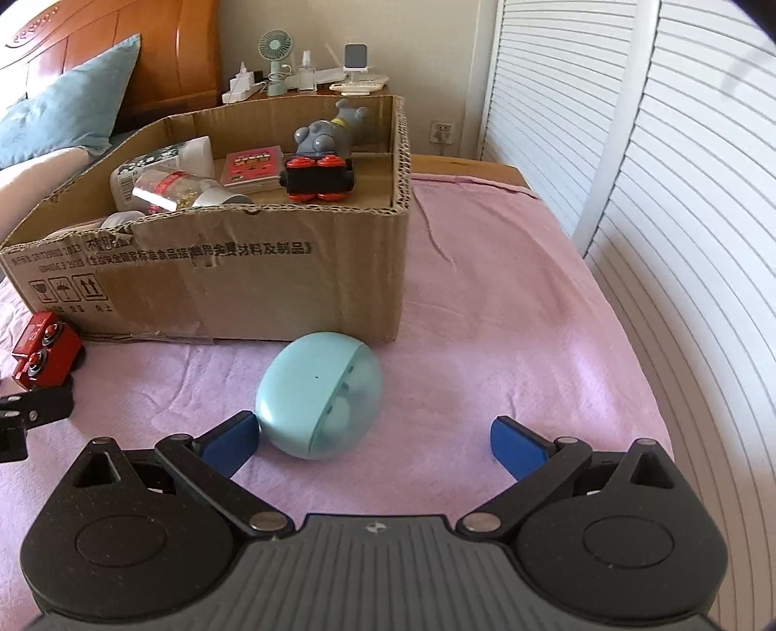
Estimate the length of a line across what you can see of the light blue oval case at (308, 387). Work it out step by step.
Actual size ≈ 4.5 cm
Opposite edges: (271, 363), (369, 428)
Size in pixels = √((369 - 271)² + (428 - 363)²) = 118 px
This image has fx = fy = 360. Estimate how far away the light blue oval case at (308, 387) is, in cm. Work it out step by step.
Distance from the camera = focal length · actual size / size in pixels = 360 · 4.5 / 118 = 13.7 cm
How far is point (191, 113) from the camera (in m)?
0.288
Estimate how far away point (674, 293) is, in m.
0.310
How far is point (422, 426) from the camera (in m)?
0.154
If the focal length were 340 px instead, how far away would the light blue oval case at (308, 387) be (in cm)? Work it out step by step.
Distance from the camera = focal length · actual size / size in pixels = 340 · 4.5 / 118 = 13.0 cm
